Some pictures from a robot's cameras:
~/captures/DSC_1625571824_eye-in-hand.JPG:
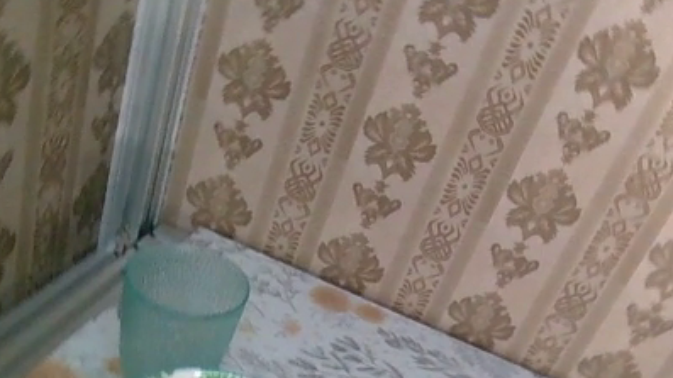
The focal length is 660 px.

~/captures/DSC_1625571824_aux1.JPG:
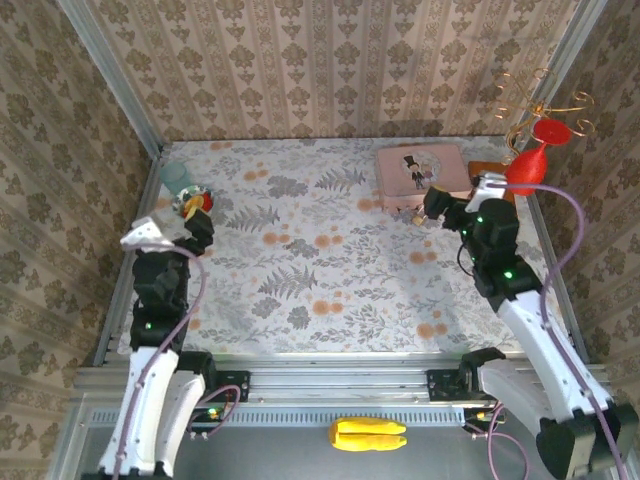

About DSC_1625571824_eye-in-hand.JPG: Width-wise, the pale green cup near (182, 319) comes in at 72 mm.
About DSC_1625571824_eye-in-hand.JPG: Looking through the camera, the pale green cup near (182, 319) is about 395 mm away.
